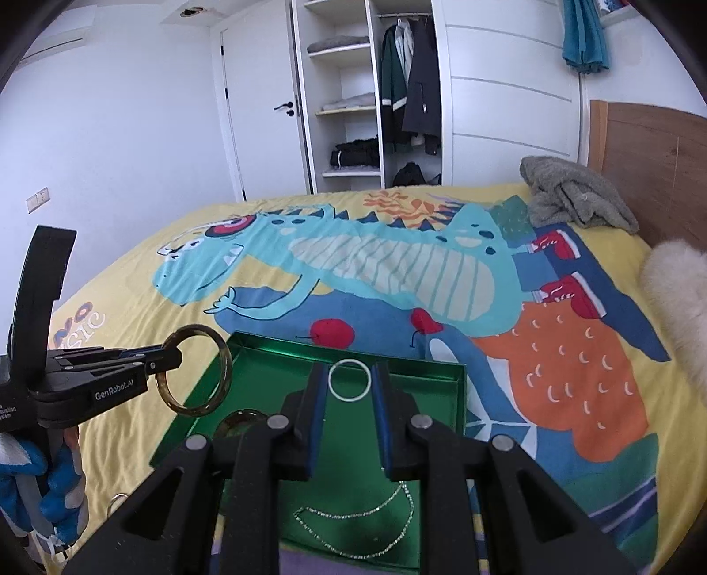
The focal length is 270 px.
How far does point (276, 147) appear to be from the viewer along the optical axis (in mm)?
1780

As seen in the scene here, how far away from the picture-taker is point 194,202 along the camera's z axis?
189.7cm

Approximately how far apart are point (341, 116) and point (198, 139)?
4.071 ft

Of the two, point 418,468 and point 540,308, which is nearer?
point 418,468

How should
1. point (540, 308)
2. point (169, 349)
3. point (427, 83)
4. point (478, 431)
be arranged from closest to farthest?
point (169, 349)
point (478, 431)
point (540, 308)
point (427, 83)

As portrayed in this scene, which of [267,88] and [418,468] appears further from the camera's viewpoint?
[267,88]

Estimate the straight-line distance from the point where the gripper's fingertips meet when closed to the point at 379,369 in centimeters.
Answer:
2.1

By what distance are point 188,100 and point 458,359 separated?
2.51 m

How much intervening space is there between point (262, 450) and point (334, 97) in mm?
1879

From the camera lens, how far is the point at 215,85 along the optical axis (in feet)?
5.37

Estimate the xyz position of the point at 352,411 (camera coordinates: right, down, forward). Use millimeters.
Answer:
(3, 124, 278)

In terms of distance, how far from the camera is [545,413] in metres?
0.21

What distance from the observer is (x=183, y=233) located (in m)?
0.86

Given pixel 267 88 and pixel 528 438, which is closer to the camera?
pixel 528 438

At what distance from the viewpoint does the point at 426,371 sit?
0.960 ft

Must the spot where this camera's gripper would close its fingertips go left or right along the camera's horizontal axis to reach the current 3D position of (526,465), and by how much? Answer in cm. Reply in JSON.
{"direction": "right", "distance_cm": 4.8}

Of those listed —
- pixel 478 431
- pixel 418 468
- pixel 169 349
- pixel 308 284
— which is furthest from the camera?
pixel 308 284

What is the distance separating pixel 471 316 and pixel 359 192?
2.424 feet

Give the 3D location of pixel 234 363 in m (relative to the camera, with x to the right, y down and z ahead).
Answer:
(-0.158, 0.091, 0.343)

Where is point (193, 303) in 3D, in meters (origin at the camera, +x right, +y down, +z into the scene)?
(-0.306, 0.012, 0.468)

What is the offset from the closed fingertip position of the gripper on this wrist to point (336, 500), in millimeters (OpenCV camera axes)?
(-14, 151, 71)

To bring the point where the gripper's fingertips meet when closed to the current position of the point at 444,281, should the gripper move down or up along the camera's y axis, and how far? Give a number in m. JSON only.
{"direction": "up", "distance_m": 0.065}

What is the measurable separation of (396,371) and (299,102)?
1.87 meters

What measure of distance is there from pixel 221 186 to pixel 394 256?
225.3 cm

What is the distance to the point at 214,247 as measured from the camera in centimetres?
68.3

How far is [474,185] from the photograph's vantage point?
1.16 m

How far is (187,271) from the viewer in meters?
0.58
